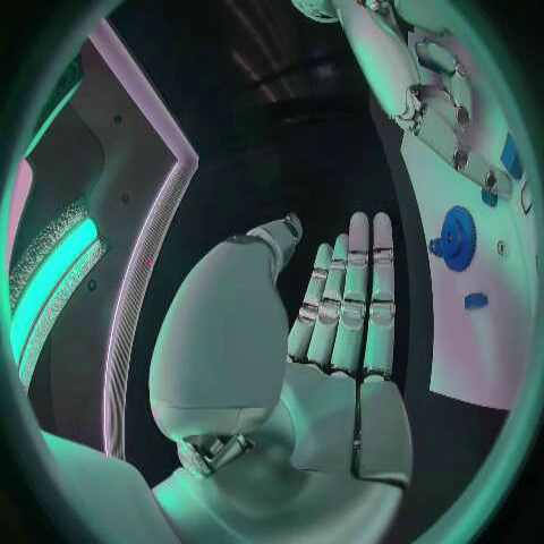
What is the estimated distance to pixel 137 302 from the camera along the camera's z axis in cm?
110.1

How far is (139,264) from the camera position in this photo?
111.9 cm

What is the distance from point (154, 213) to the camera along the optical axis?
1.231 m

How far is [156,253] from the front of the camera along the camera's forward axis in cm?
126.0
